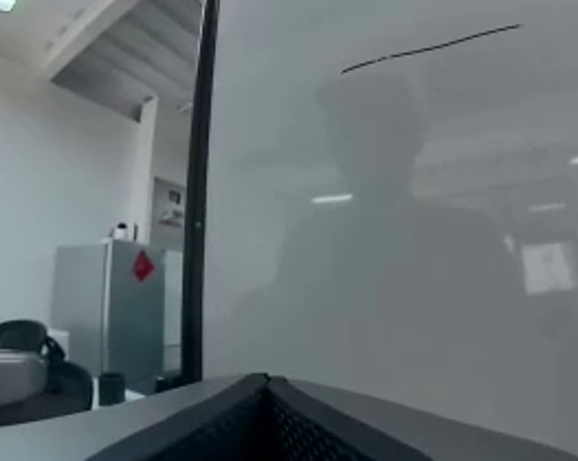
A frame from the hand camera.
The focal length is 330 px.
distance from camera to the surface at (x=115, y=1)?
1776 mm.

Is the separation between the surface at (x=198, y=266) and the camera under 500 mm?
Yes.

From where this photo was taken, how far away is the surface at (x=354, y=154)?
244 mm.

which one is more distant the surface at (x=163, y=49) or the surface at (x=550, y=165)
The surface at (x=163, y=49).

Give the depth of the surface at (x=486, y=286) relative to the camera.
191 mm.

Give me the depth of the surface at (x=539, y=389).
166 mm.

